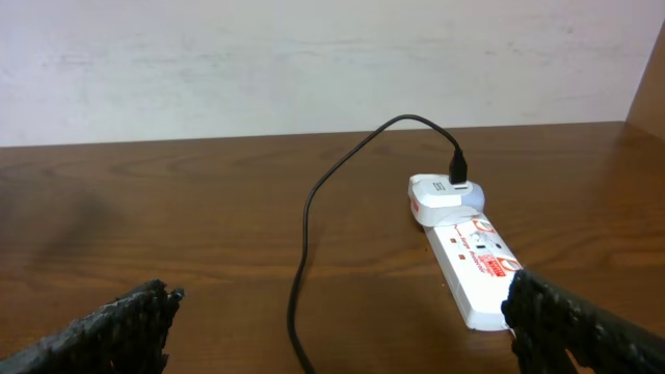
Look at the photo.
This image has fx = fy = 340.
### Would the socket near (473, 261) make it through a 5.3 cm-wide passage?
no

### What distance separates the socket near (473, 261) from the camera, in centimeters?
29.8 cm

